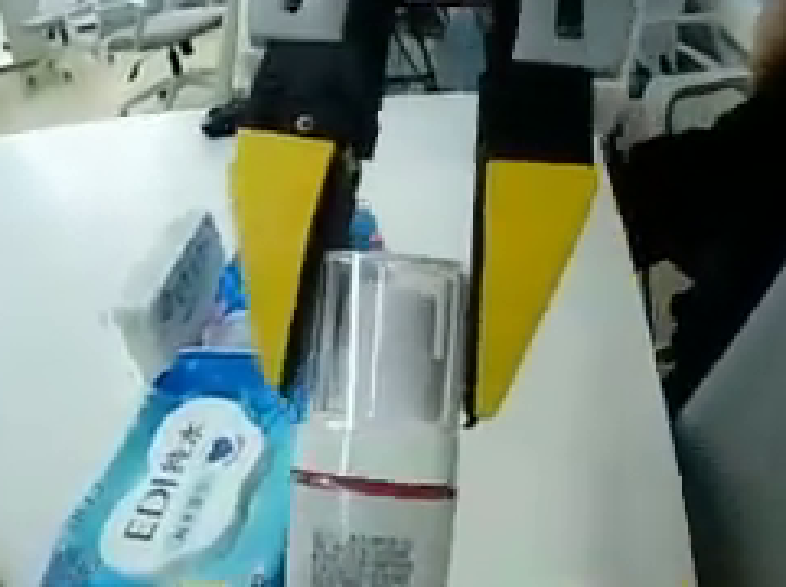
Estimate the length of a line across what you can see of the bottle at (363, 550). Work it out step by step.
Physical size ≈ 2.8 cm
Edges: (287, 545), (447, 557)
Size in pixels = √((447 − 287)² + (557 − 545)²) = 160 px
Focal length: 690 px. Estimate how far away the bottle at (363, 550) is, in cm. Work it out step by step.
Depth = focal length × physical size ÷ size in pixels = 690 × 2.8 ÷ 160 = 12.1 cm
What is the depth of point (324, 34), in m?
0.133
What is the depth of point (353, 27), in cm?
13.6
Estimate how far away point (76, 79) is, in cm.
355.4
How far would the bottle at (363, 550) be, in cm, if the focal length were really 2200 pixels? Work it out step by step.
Depth = focal length × physical size ÷ size in pixels = 2200 × 2.8 ÷ 160 = 38.5 cm
